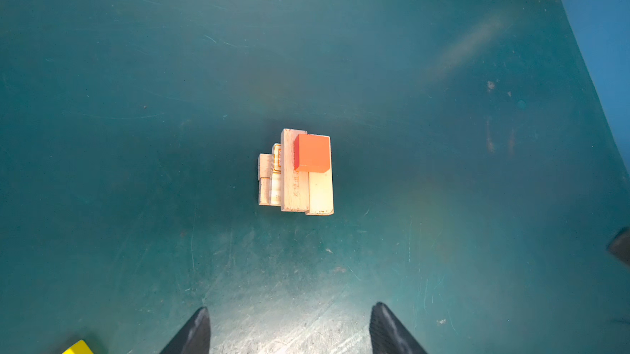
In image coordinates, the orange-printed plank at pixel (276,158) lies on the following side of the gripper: left.
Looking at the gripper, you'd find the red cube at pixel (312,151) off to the right in this shot.
